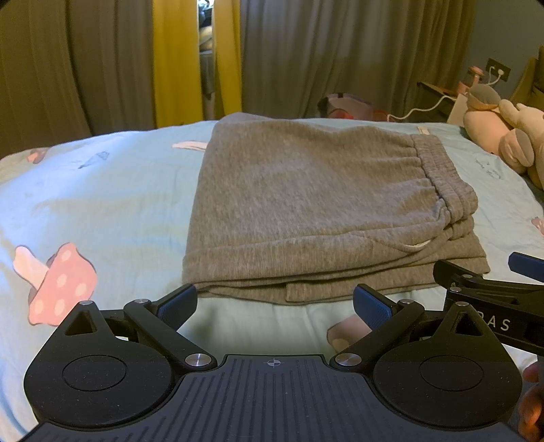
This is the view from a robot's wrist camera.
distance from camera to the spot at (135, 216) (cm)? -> 26.8 cm
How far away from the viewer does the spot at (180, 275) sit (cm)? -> 22.4 cm
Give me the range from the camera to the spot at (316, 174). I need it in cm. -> 27.2 cm
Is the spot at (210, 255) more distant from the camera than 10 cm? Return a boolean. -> True
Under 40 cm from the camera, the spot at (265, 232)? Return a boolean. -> True
